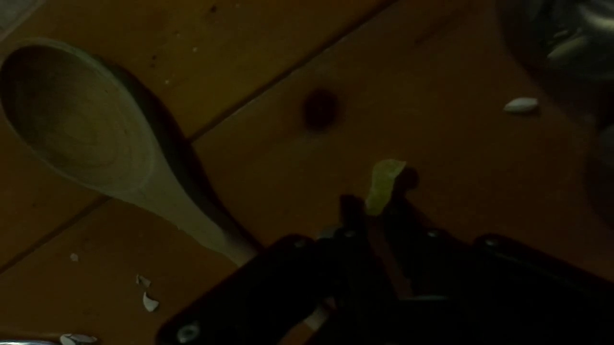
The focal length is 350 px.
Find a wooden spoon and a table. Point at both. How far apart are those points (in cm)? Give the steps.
Wooden spoon: pixel (125, 160), depth ~ 16.2 cm
Table: pixel (269, 148), depth ~ 16.4 cm
Offset across the image ~ 6.6 cm
Depth offset = 16.4 - 16.2 = 0.2 cm
Distance = sqrt(offset across the image**2 + depth offset**2) = sqrt(6.6**2 + 0.2**2) = 6.6 cm
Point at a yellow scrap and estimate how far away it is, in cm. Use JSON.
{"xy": [383, 185], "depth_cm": 16.2}
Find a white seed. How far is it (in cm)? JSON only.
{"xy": [521, 105], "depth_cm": 14.8}
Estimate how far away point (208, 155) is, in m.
0.17
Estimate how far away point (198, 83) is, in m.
0.16
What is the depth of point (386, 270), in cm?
17.9
